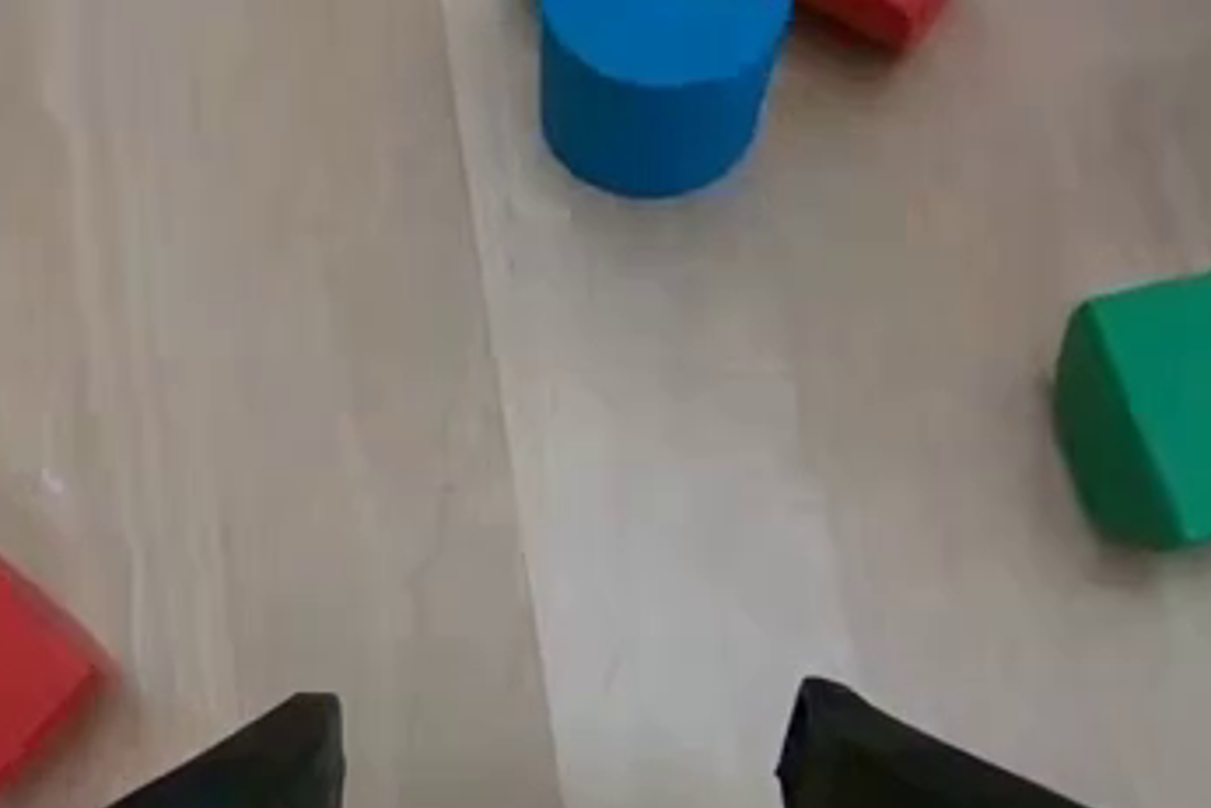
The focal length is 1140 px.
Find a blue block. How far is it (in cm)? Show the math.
Position in the image: (663, 43)
Edges: (544, 74), (763, 99)
Size in pixels = √((763 - 544)² + (99 - 74)²) = 220 px
True size ≈ 3.4 cm
Depth = focal length × true size / size in pixels = 1140 × 3.4 / 220 = 17.6 cm
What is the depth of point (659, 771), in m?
0.170
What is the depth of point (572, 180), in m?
0.197
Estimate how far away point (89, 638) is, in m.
0.181
